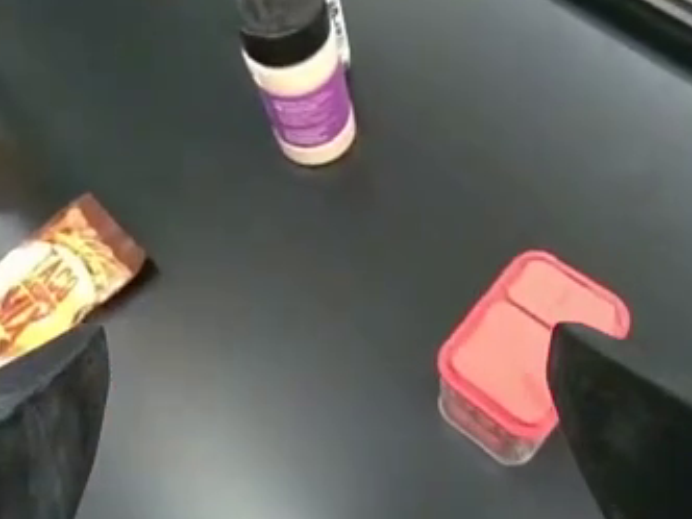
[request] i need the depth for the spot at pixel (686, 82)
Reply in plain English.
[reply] The spot at pixel (686, 82) lies at roughly 39.4 centimetres from the camera.
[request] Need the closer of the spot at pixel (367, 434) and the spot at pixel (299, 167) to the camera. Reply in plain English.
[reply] Out of the spot at pixel (367, 434) and the spot at pixel (299, 167), closest to the camera is the spot at pixel (367, 434).
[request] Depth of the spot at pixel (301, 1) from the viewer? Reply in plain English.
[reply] From where the picture was taken, the spot at pixel (301, 1) is about 30.8 centimetres away.
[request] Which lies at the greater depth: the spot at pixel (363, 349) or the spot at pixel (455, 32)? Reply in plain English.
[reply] Of the spot at pixel (363, 349) and the spot at pixel (455, 32), the one sitting further away is the spot at pixel (455, 32).
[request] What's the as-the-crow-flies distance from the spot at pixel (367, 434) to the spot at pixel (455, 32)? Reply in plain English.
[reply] The estimated distance from the spot at pixel (455, 32) to the spot at pixel (367, 434) is 25.1 centimetres.
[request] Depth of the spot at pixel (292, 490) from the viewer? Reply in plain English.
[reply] Looking through the camera, the spot at pixel (292, 490) is about 33.2 centimetres away.
